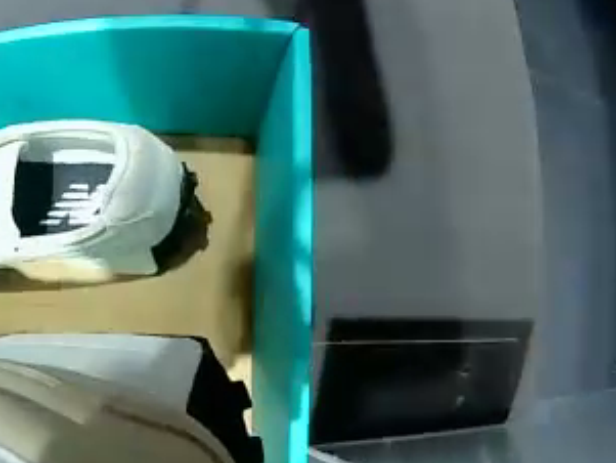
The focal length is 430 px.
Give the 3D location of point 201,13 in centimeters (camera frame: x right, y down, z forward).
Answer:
(-8.5, -19.2, 33.2)

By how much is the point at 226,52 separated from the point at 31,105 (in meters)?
0.138

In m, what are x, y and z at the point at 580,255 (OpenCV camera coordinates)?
(1.002, 0.034, 1.375)

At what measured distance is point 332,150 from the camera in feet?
1.137

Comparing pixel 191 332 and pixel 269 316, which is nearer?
pixel 269 316

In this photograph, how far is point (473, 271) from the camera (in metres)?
0.370

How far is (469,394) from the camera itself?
1.181 ft

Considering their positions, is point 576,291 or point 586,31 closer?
point 576,291

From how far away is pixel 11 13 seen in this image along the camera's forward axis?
11.51 inches

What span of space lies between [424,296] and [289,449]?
211 mm

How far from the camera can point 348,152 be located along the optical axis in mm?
350

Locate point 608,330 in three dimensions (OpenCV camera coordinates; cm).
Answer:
(121.1, 32.0, 139.7)

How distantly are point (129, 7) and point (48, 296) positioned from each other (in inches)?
9.87

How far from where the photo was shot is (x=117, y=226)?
20.1 cm

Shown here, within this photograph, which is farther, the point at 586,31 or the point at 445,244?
the point at 586,31

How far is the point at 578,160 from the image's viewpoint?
141.4 centimetres

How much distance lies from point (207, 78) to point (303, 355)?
0.530 feet

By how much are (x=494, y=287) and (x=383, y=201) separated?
0.134m

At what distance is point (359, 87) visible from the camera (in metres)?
0.358

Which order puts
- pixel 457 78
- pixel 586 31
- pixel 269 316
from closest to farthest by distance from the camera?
pixel 269 316
pixel 457 78
pixel 586 31

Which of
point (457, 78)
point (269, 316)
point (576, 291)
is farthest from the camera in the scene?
point (576, 291)

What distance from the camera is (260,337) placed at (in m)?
0.279

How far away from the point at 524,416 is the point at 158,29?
450mm
